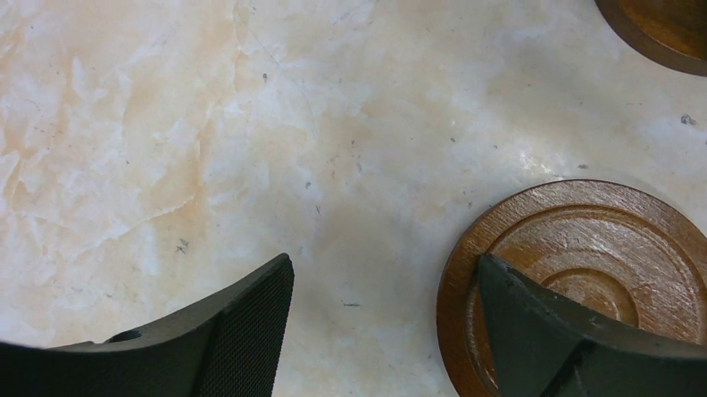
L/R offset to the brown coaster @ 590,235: Right 0.08 m
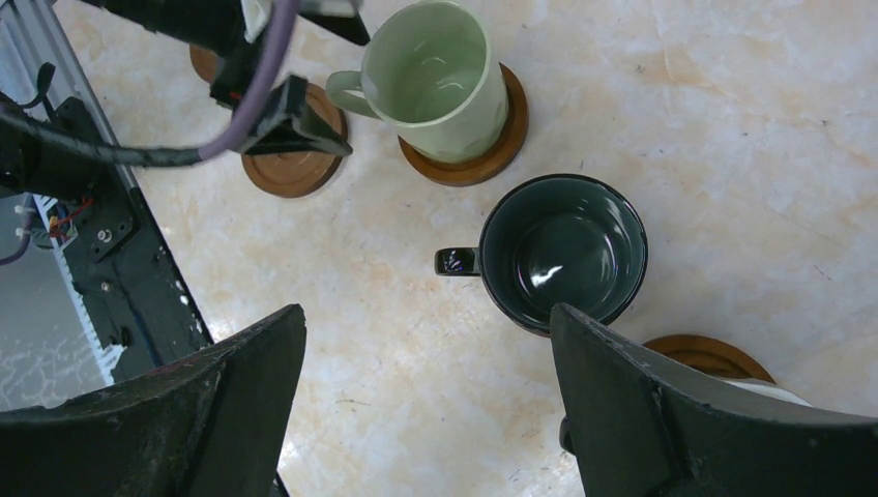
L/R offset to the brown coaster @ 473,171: Right 0.03 m
